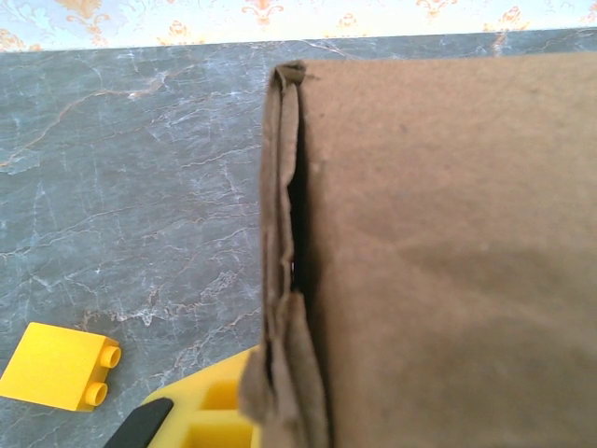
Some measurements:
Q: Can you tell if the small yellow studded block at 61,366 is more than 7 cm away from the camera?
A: Yes
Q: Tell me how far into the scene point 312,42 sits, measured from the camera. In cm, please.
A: The depth of point 312,42 is 29.1 cm.
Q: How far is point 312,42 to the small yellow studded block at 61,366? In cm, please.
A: From point 312,42 to the small yellow studded block at 61,366 it is 27.3 cm.
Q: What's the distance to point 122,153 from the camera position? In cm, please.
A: In camera coordinates, point 122,153 has a depth of 23.8 cm.
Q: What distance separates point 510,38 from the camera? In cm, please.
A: The camera's distance to point 510,38 comes out to 29.2 cm.
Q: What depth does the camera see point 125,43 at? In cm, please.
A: The distance between the lens and point 125,43 is 30.2 cm.
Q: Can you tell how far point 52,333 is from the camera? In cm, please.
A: Point 52,333 has a depth from the camera of 16.8 cm.
